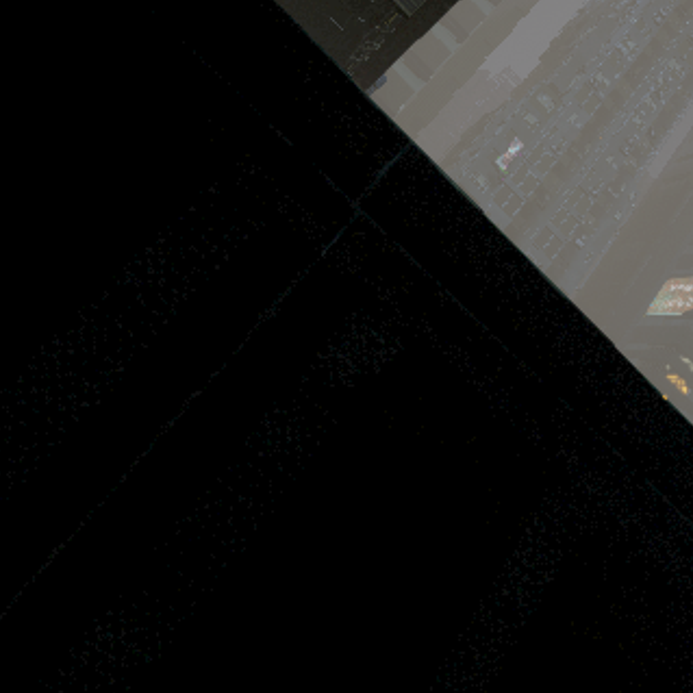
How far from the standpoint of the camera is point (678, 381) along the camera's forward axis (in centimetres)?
7274

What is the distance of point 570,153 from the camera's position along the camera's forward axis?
67.9 metres

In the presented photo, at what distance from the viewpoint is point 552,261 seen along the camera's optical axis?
6778cm

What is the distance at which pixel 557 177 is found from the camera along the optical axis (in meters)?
67.5

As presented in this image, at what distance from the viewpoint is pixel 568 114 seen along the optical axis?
65.9m

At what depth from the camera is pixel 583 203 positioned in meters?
66.9

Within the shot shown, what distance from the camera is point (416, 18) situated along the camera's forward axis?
512 inches

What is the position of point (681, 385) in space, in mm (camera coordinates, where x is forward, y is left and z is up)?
(72811, -37146, -4356)

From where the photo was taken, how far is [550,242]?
6592cm

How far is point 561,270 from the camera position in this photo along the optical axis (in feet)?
223
